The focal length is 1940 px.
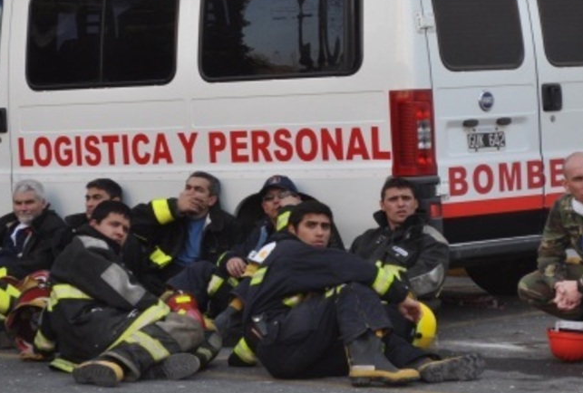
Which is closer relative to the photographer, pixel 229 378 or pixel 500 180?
pixel 229 378

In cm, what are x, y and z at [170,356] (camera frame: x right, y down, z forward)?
(-59, 78, 940)

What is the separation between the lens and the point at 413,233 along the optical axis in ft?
34.6

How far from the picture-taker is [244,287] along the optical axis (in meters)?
10.1

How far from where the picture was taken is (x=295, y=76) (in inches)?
438

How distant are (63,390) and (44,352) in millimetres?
949

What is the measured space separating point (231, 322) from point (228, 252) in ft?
2.98

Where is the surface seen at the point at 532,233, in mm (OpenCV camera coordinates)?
(1430, 218, 11481)

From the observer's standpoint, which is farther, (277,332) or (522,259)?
(522,259)

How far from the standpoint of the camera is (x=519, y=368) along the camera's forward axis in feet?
31.3

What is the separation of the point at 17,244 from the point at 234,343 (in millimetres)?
2120

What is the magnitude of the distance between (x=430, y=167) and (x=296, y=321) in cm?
194

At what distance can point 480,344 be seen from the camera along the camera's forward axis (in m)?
10.5

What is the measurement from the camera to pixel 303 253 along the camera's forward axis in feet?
30.3

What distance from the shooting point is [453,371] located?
9020 mm

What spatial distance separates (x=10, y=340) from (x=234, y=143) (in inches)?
69.4

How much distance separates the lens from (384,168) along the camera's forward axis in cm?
1077

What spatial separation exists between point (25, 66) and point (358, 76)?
2654 mm

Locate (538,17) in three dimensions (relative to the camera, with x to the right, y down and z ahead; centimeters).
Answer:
(147, -107, 1152)

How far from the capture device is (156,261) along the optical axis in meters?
11.5
